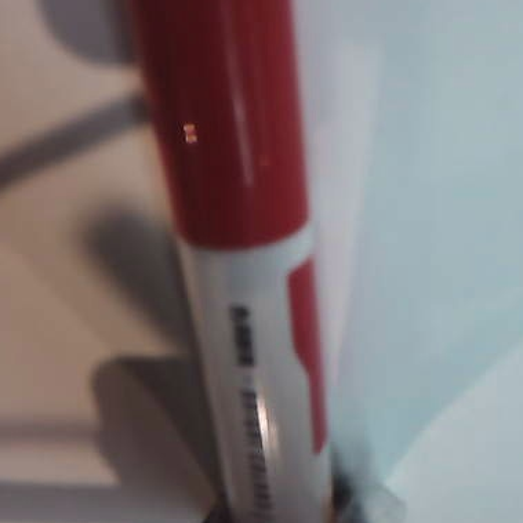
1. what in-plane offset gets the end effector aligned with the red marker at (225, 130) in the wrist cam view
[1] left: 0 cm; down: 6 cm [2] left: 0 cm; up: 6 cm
2
